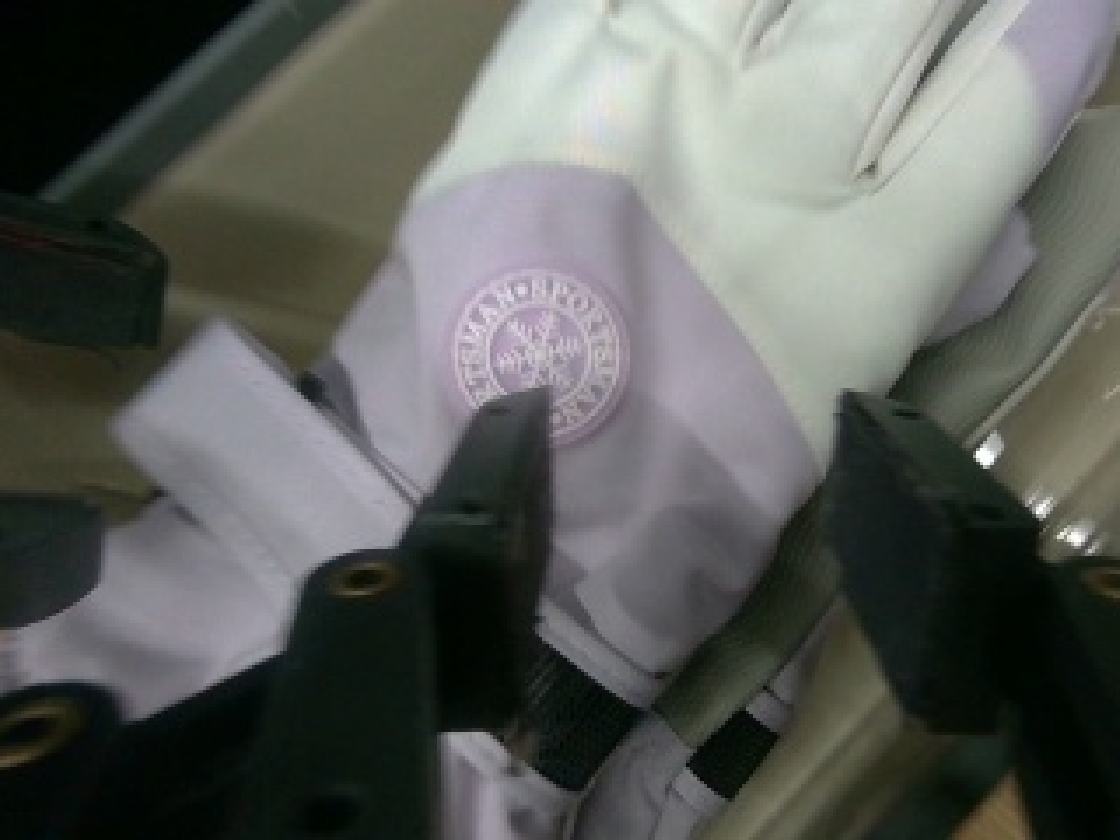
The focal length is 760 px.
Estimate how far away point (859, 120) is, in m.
0.13
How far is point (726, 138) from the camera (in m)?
0.13
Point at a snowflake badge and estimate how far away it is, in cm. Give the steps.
Position in the image: (540, 330)
Edges: (462, 314), (621, 387)
Size in pixels = √((621 - 462)² + (387 - 314)²) = 175 px
Physical size ≈ 2.9 cm
Distance from the camera = focal length × physical size / size in pixels = 760 × 2.9 / 175 = 12.6 cm
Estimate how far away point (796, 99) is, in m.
0.13
